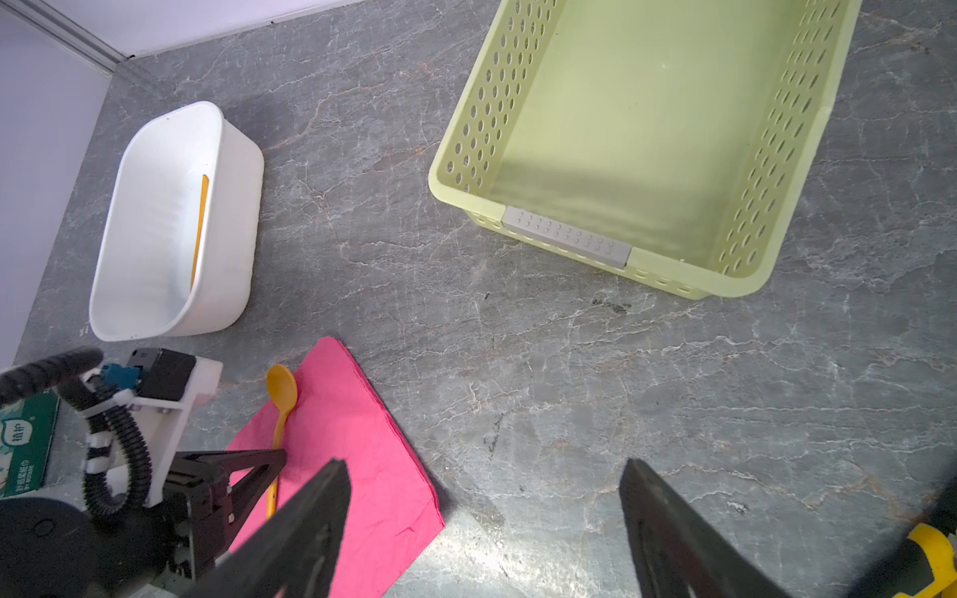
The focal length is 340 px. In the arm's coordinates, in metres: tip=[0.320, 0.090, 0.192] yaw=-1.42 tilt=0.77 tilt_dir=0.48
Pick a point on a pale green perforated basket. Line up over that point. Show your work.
Pale green perforated basket: at (647, 130)
Where the gripper would land: (549, 415)
Offset right in the image ≈ 0.094 m
Offset up in the image ≈ 0.213 m
Image right, in the arm's axes = (cos(yaw), sin(yaw)) = (cos(-1.42), sin(-1.42)) = (0.150, -0.989)
Image up, in the arm's axes = (-sin(yaw), cos(yaw)) = (0.989, 0.150)
Move = offset right × image right + offset up × image up = 0.094 × (0.150, -0.989) + 0.213 × (0.989, 0.150) = (0.225, -0.061) m
Target = tip + move = (0.320, 0.090) + (0.225, -0.061) = (0.545, 0.029) m
Length of the move = √(0.225² + (-0.061)²) = 0.233 m
Already lined up (within 0.02 m)? 0.233 ≥ 0.02, so no
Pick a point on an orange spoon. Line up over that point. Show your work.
Orange spoon: at (282, 387)
Where the gripper would land: (549, 415)
Offset right in the image ≈ -0.253 m
Offset up in the image ≈ 0.020 m
Image right, in the arm's axes = (cos(yaw), sin(yaw)) = (cos(-1.42), sin(-1.42)) = (0.150, -0.989)
Image up, in the arm's axes = (-sin(yaw), cos(yaw)) = (0.989, 0.150)
Move = offset right × image right + offset up × image up = -0.253 × (0.150, -0.989) + 0.020 × (0.989, 0.150) = (-0.018, 0.253) m
Target = tip + move = (0.320, 0.090) + (-0.018, 0.253) = (0.302, 0.343) m
Length of the move = √((-0.018)² + 0.253²) = 0.254 m
Already lined up (within 0.02 m)? 0.254 ≥ 0.02, so no
